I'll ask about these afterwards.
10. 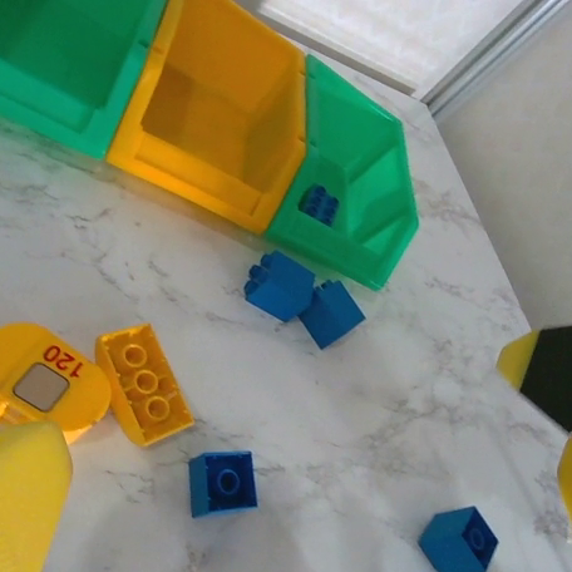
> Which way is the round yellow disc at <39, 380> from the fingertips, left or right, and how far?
left: 0.128 metres
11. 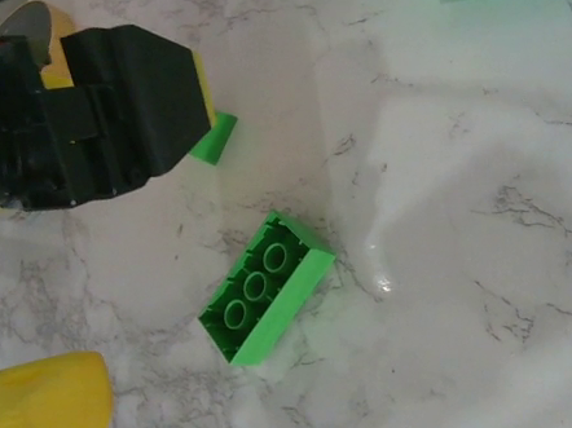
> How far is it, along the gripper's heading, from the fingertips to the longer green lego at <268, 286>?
0.115 metres
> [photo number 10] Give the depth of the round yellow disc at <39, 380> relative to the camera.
0.226 metres
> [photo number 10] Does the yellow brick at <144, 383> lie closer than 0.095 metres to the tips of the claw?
nope
